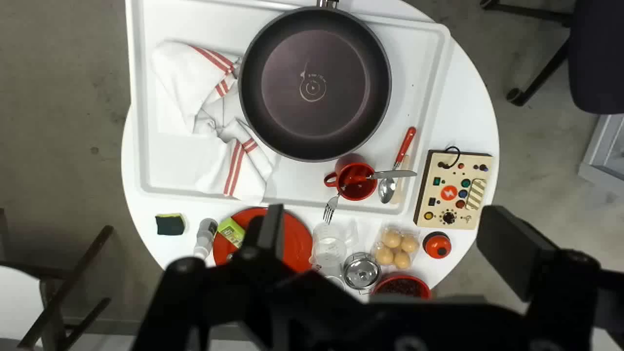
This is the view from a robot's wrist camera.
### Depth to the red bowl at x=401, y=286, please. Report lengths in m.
The camera is 0.908 metres from the red bowl at x=401, y=286.

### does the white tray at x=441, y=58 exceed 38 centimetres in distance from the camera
yes

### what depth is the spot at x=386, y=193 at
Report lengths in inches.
I'd say 32.9 inches.

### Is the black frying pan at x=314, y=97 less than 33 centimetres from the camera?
no

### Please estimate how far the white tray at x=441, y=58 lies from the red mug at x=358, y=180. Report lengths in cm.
roughly 30.8 centimetres

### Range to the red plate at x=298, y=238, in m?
Roughly 0.893 metres from the viewpoint.

